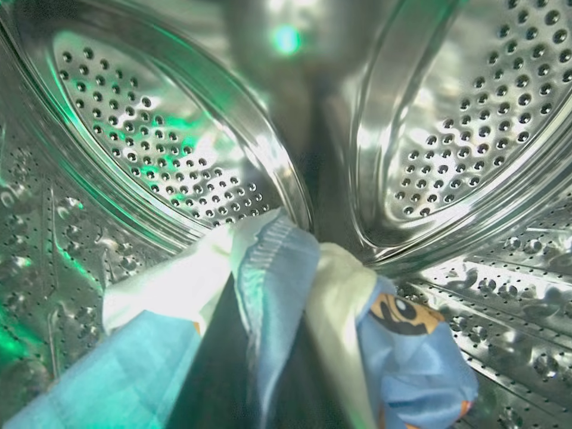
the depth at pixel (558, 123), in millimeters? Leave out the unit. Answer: 242
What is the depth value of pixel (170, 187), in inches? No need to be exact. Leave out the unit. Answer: 13
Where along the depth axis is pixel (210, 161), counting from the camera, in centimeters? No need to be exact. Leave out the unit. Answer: 31
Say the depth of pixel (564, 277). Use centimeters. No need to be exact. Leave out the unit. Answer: 22
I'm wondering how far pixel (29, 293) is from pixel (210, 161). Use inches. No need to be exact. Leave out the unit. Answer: 8
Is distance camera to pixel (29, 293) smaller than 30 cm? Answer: yes
